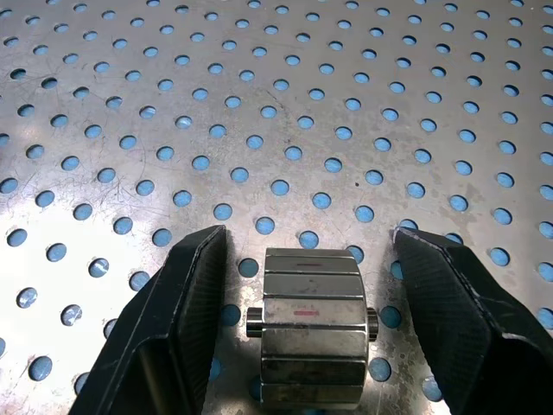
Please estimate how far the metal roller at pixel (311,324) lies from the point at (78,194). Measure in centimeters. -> 9.2 cm
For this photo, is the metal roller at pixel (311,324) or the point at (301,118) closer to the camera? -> the metal roller at pixel (311,324)
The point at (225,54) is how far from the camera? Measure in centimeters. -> 14.6 cm
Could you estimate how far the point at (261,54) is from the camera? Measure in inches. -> 5.8 in
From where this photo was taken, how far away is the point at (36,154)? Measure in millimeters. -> 123 mm
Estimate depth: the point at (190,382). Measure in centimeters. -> 7.1 cm
